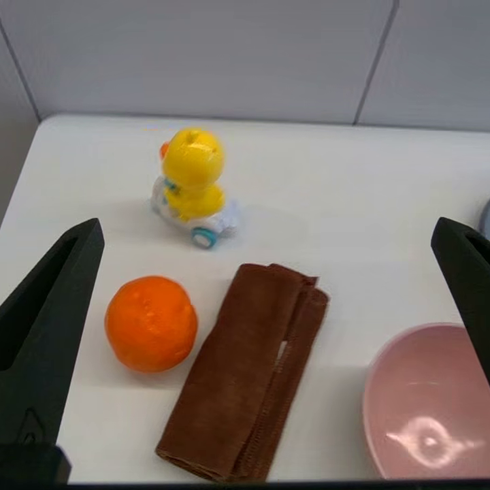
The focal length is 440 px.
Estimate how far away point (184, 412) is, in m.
0.330
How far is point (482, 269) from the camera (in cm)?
9.8
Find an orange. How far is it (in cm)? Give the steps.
Location: (151, 324)
Edge pixels: (131, 281), (172, 368)
Size in pixels = √((172 − 131)² + (368 − 281)²) = 96 px
Real size ≈ 7.6 cm
Depth = focal length × real size / size in pixels = 440 × 7.6 / 96 = 34.8 cm
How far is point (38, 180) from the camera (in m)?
0.487
